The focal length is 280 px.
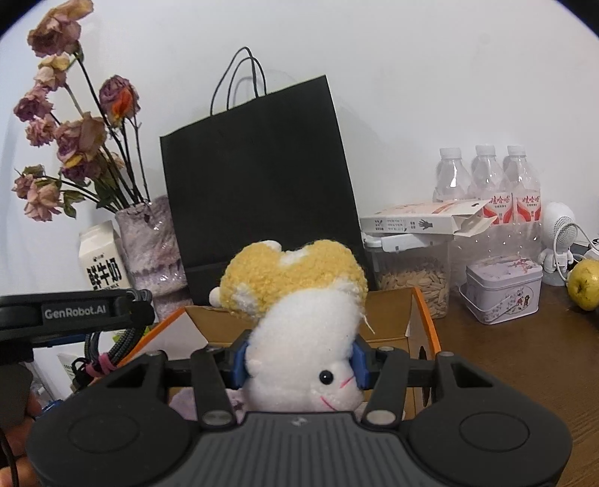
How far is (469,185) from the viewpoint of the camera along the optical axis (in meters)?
0.35

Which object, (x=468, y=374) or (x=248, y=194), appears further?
(x=248, y=194)

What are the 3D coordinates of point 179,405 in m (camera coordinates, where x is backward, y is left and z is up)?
(-0.215, 0.110, -0.123)

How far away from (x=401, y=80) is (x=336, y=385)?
433 millimetres

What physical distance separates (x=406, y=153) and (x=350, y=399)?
38.5 cm

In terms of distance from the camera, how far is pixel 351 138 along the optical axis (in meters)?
0.39

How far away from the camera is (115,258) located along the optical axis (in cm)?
37.8

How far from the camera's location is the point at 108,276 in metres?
0.38

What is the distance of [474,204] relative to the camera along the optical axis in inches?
10.81

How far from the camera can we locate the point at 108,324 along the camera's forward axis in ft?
0.37

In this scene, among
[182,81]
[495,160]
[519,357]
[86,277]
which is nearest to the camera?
[519,357]

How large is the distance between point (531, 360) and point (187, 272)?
461 mm

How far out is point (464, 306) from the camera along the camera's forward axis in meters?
0.35

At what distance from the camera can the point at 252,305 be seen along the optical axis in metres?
0.16

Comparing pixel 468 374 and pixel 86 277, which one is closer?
pixel 468 374

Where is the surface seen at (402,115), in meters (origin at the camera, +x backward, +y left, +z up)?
(-0.356, -0.155, 0.235)

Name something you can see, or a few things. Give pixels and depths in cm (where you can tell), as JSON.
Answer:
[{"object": "seed jar", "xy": [411, 277], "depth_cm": 33.5}, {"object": "tin", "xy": [503, 286], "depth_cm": 27.7}, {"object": "green fruit", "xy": [584, 284]}, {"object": "brown table", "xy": [524, 355], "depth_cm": 22.1}]

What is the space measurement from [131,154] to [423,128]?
51.5 centimetres
